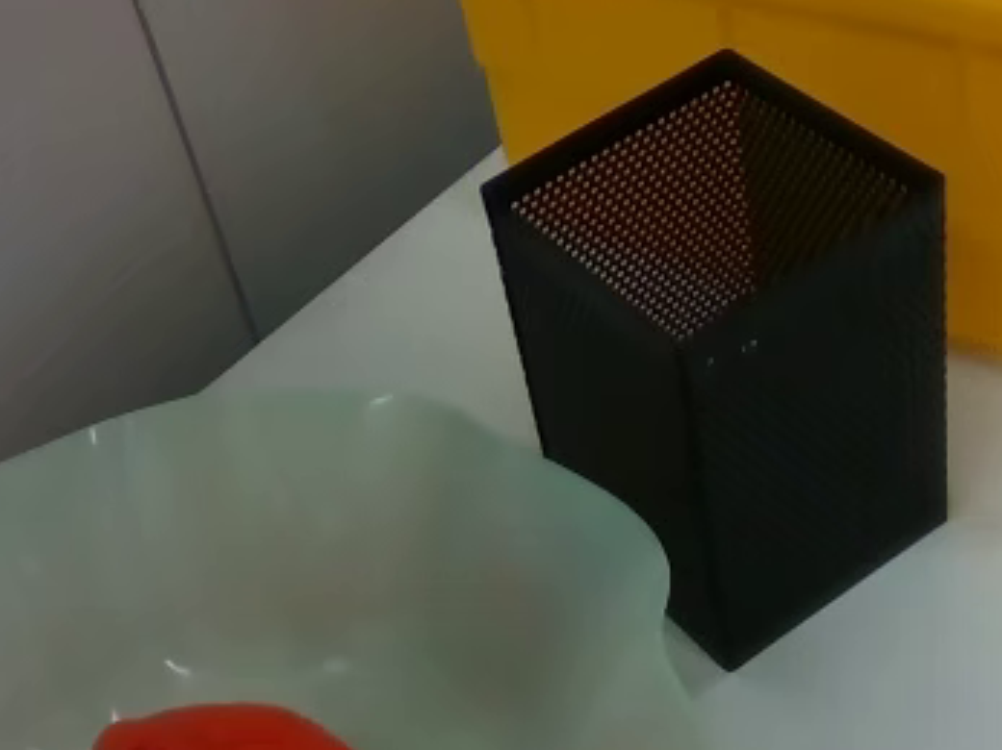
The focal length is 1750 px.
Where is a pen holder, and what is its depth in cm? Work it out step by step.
Location: (723, 258)
Endpoints: (604, 116), (905, 546)
Apparent span = √((905 − 604)² + (546 − 116)²) = 525 px
Actual span ≈ 12.7 cm
Depth = focal length × actual span ÷ apparent span = 1750 × 12.7 ÷ 525 = 42.3 cm
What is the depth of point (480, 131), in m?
0.661
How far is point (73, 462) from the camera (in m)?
0.424
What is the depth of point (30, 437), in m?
0.539
